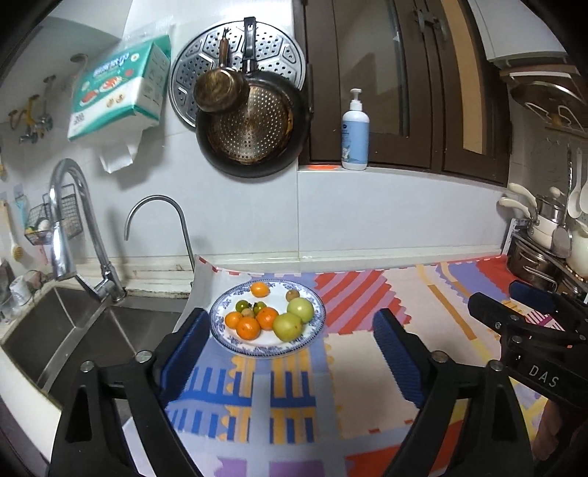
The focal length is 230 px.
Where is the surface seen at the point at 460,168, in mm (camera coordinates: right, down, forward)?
(499, -240, 496)

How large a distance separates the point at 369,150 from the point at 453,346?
46.9cm

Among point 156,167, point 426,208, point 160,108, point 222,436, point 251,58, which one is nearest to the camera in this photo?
point 222,436

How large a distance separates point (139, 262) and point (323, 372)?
545 millimetres

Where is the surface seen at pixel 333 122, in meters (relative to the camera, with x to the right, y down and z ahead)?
(0.099, -0.297, 0.460)

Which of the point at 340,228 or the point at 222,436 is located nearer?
the point at 222,436

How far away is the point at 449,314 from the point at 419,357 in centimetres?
43.0

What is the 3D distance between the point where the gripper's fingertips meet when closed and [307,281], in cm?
38.6

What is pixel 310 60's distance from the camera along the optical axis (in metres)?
0.389

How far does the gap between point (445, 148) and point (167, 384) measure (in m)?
0.711

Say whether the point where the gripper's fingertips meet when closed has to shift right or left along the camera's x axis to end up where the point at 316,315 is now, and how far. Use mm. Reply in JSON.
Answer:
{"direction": "right", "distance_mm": 46}

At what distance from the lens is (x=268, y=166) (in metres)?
0.415

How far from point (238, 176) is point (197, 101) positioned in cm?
18.1

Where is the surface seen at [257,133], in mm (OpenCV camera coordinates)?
(-63, -212, 370)

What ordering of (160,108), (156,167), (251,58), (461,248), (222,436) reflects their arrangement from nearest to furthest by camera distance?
(222,436) < (251,58) < (160,108) < (156,167) < (461,248)

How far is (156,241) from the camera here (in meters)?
0.508

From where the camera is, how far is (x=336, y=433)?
206 mm

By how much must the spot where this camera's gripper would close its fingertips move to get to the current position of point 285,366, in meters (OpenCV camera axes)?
(-0.009, 0.143, 0.181)

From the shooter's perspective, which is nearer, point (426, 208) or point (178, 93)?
point (178, 93)

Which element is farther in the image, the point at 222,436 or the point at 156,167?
the point at 156,167

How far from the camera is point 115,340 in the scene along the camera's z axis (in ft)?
1.161

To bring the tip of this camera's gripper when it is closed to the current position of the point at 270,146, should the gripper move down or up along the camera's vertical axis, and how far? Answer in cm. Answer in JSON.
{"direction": "up", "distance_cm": 22.5}

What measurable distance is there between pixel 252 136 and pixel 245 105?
6.2cm

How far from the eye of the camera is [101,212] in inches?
18.20

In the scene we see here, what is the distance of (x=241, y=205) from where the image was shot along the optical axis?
0.476 metres

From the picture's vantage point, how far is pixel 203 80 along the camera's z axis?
0.273 meters

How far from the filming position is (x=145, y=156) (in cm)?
41.2
